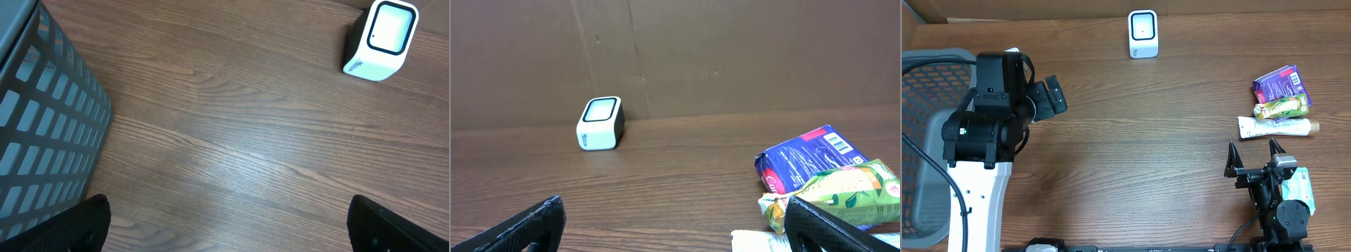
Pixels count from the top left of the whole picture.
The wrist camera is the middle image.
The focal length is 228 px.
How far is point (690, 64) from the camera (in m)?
0.586
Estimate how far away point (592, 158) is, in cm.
49.2
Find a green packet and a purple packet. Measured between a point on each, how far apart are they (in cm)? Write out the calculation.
Green packet: at (844, 192), depth ≈ 22.0 cm
Purple packet: at (809, 157), depth ≈ 29.4 cm
Offset across the image ≈ 2.5 cm
Depth offset = 29.4 - 22.0 = 7.4 cm
Distance = √(offset across the image² + depth offset²) = √(2.5² + 7.4²) = 7.8 cm
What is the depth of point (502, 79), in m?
0.676
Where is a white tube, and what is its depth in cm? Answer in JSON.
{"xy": [759, 240], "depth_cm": 25.2}
